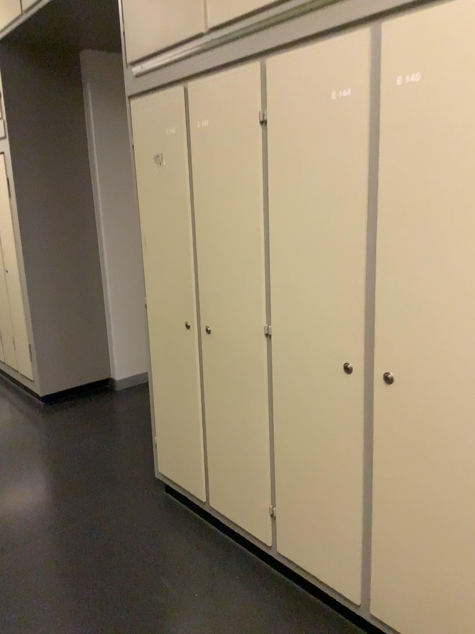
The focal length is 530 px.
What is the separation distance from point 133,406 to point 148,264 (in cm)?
174

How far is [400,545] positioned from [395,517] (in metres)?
0.08

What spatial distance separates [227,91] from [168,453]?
1591 mm

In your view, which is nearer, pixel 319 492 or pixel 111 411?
pixel 319 492

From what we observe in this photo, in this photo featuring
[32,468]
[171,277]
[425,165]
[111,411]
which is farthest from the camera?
[111,411]

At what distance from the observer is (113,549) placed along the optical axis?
7.13 feet

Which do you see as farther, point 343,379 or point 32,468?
point 32,468

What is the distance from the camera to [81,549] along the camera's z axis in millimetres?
2184

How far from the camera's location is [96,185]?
12.5 ft

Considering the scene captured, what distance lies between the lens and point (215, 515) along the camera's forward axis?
2262mm

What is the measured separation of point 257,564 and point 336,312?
1.13 m

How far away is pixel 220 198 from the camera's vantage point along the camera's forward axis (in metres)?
1.86

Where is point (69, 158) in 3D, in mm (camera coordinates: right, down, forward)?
(-1165, -1055, 3668)

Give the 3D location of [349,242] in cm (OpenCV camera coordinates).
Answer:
(32, -19, 148)

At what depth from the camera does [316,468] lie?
172 centimetres

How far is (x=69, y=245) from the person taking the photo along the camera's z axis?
148 inches

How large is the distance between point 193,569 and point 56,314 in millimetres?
2266

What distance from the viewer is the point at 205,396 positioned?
2158 millimetres

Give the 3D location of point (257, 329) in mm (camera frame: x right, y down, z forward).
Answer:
(72, 67, 1828)

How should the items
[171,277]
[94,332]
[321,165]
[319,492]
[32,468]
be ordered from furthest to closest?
[94,332]
[32,468]
[171,277]
[319,492]
[321,165]

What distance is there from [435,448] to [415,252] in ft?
1.67

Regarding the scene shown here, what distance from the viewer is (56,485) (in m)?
2.68
